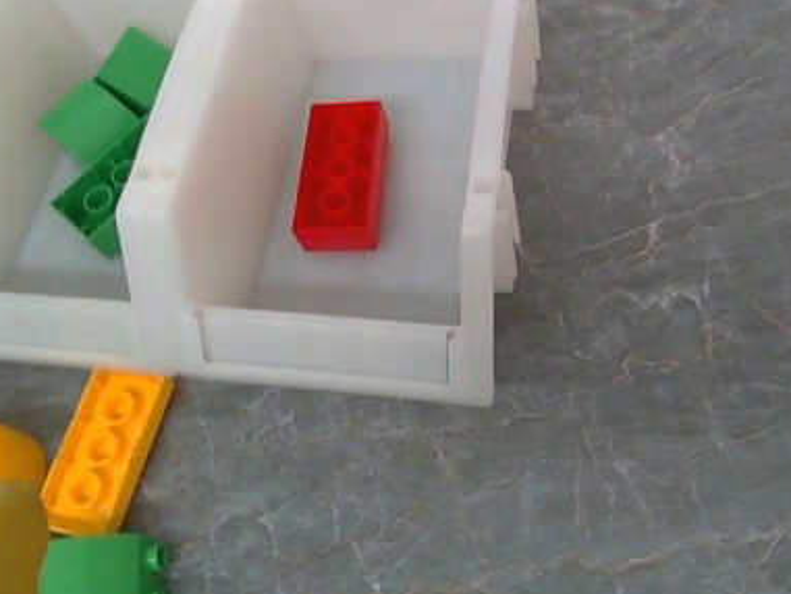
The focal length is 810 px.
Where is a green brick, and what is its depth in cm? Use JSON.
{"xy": [135, 69], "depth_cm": 38.3}
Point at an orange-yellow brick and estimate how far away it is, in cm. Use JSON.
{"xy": [94, 476], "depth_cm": 30.3}
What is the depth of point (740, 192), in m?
0.33
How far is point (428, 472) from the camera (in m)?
0.30
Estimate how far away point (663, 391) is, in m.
0.30
